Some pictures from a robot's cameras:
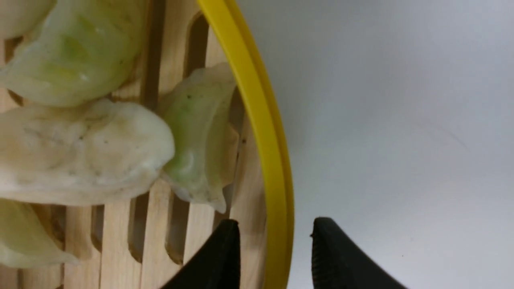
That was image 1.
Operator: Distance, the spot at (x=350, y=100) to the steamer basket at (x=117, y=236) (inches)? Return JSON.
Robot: {"answer_in": 3.9}
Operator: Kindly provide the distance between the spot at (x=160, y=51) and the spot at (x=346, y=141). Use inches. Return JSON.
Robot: {"answer_in": 3.1}
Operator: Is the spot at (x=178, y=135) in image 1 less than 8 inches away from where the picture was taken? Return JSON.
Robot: {"answer": true}
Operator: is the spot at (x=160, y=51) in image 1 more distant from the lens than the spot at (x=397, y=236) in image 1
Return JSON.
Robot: {"answer": false}
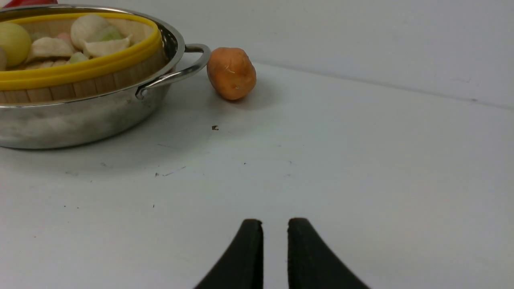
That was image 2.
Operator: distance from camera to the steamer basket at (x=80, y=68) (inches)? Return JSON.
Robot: {"answer_in": 13.3}
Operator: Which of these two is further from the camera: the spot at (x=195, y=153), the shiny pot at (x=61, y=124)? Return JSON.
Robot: {"answer": "spot at (x=195, y=153)"}
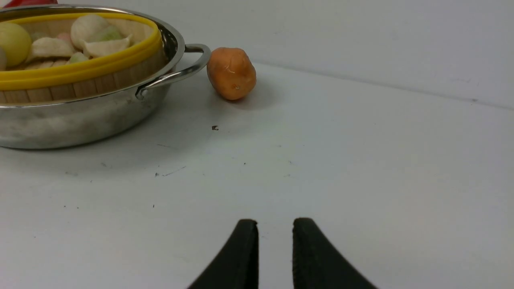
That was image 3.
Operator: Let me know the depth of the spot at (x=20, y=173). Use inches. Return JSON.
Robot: {"answer_in": 13.8}
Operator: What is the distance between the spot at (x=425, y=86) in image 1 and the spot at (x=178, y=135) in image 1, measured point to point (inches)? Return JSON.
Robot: {"answer_in": 3.8}
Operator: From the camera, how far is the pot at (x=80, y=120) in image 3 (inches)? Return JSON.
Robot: {"answer_in": 13.5}
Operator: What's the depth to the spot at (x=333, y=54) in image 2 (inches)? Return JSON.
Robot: {"answer_in": 22.4}
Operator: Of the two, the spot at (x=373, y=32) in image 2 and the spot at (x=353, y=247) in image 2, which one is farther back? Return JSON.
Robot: {"answer": "spot at (x=373, y=32) in image 2"}
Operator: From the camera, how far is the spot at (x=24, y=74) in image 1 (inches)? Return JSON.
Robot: {"answer_in": 3.7}
